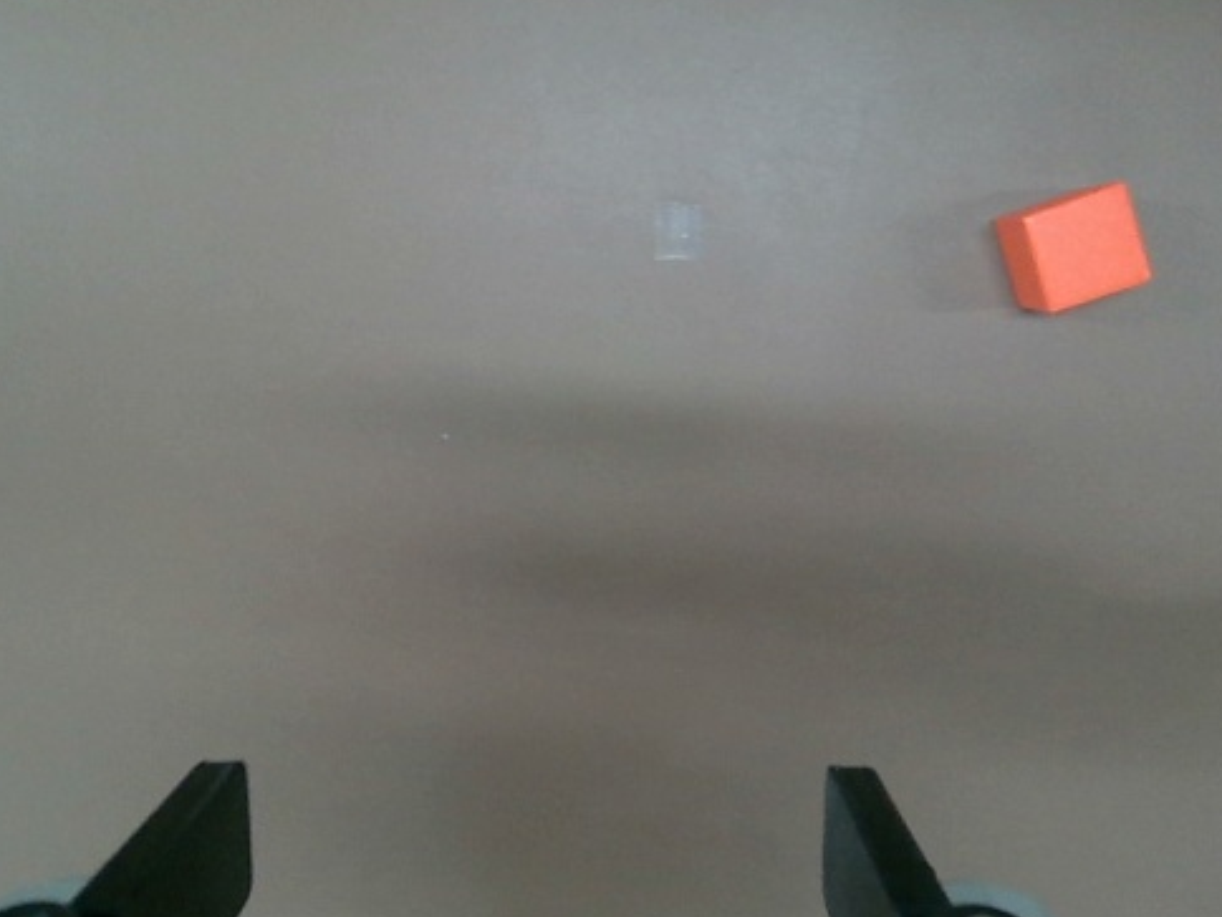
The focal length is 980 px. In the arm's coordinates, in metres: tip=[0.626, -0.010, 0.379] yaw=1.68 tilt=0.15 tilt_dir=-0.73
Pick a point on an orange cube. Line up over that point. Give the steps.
Orange cube: pixel (1074, 248)
Going straight down, the gripper lands at: (659, 399)
Offset right in the picture ≈ 0.200 m
Offset up in the picture ≈ 0.080 m
Picture right, in the arm's axes = (cos(yaw), sin(yaw)) = (cos(1.68), sin(1.68)) = (-0.109, 0.994)
Picture up, in the arm's axes = (-sin(yaw), cos(yaw)) = (-0.994, -0.109)
Move = offset right × picture right + offset up × picture up = 0.200 × (-0.109, 0.994) + 0.080 × (-0.994, -0.109) = (-0.101, 0.190) m
Goal = tip + move = (0.626, -0.010) + (-0.101, 0.190) = (0.525, 0.180) m
Distance to move = √((-0.101)² + 0.190²) = 0.215 m
Lined up before moving (within 0.02 m)? 0.215 ≥ 0.02, so no
